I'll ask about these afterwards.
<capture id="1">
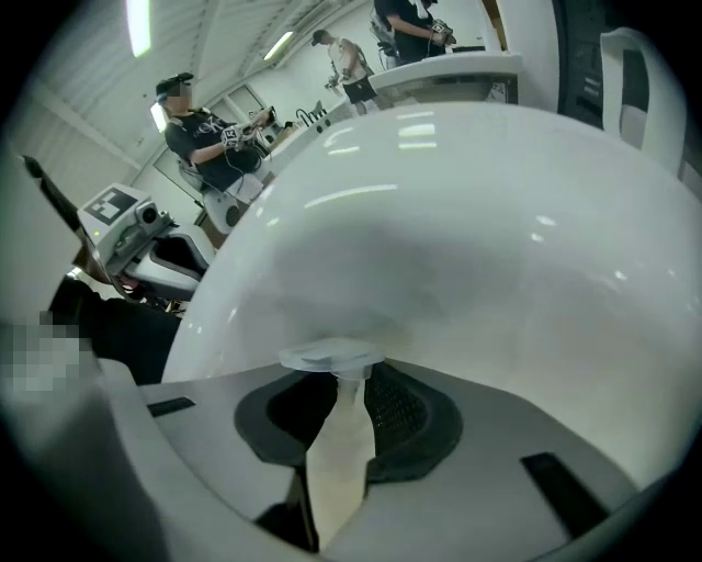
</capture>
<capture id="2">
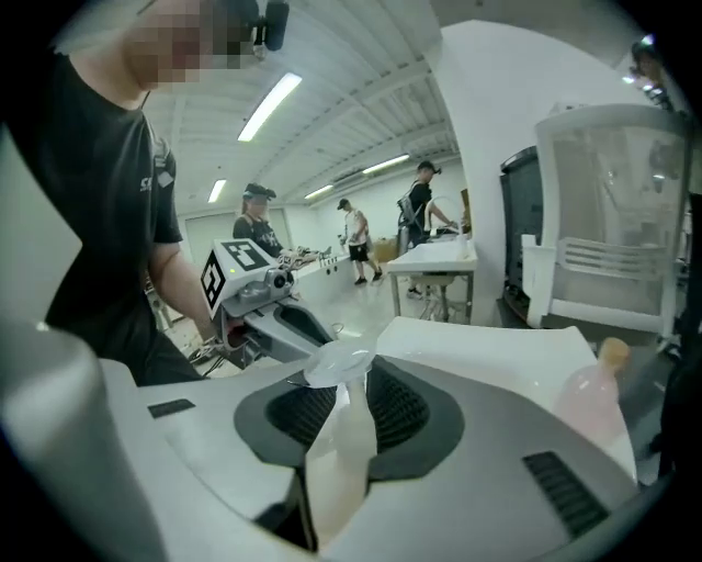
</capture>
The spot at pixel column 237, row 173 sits 115.3 inches from the camera.
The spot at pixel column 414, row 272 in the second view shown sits 33.8 inches from the camera.
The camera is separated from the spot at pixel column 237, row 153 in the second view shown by 87.9 inches.
